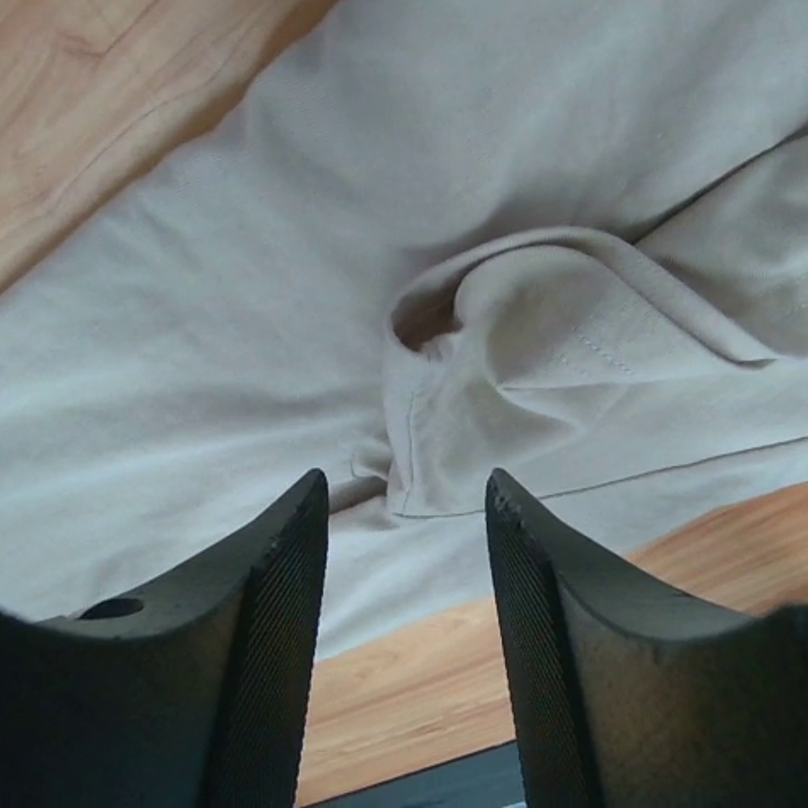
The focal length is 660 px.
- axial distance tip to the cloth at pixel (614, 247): 1.8 in
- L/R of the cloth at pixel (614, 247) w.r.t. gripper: Right
